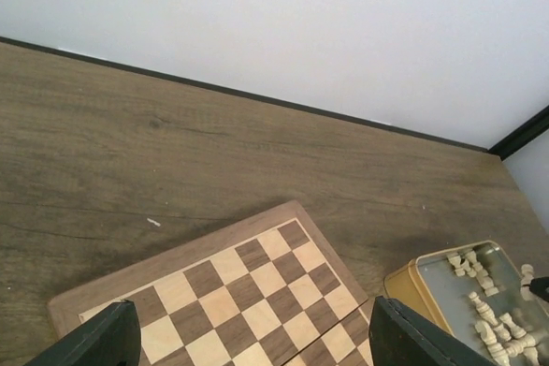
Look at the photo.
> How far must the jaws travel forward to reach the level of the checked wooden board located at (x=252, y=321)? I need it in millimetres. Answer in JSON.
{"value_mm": 189}
